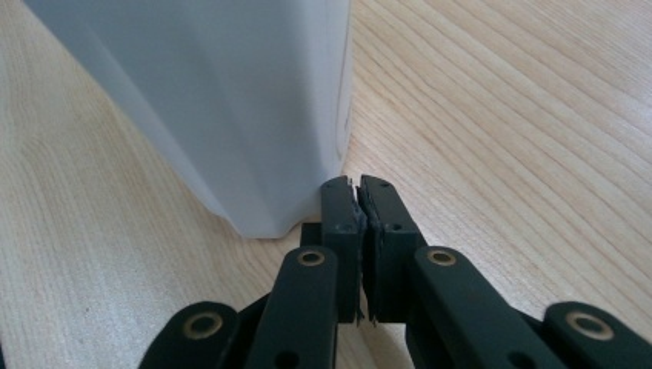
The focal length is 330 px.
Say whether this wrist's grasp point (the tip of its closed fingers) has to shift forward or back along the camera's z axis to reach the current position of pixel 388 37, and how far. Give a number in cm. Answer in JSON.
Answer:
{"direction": "forward", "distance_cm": 4.1}

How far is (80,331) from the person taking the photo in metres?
0.11

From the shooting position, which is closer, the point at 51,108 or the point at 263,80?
the point at 263,80

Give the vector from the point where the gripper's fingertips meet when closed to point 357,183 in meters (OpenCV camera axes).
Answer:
(0.002, -0.009, 0.005)

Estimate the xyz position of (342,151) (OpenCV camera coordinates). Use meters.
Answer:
(0.005, -0.010, 0.098)

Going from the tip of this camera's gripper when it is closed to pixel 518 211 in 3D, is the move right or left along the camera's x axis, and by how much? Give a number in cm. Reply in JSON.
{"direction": "right", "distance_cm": 5.7}

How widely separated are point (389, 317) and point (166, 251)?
80mm

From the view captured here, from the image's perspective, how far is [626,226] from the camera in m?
0.11

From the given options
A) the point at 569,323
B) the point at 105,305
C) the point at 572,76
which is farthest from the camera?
the point at 572,76

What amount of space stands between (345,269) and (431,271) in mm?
19

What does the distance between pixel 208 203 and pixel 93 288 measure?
53 mm

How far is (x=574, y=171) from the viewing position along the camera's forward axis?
0.12m

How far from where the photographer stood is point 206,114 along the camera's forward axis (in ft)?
0.21

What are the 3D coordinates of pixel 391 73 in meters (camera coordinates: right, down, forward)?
(0.029, -0.048, 0.143)

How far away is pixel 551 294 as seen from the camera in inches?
4.01

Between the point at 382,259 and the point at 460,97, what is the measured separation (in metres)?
0.09

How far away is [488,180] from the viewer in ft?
0.39

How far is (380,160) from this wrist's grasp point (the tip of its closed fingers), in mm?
25

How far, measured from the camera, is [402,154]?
126mm

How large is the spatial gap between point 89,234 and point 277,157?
8.7 cm

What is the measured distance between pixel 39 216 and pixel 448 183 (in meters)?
0.15

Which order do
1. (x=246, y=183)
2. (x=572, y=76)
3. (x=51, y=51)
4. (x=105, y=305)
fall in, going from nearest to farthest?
(x=246, y=183) < (x=105, y=305) < (x=572, y=76) < (x=51, y=51)

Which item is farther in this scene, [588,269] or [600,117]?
[600,117]

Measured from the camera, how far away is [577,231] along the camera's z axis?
0.359 ft

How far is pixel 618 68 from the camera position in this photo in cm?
13.7

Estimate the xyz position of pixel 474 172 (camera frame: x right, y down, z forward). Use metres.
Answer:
(0.054, -0.004, 0.121)
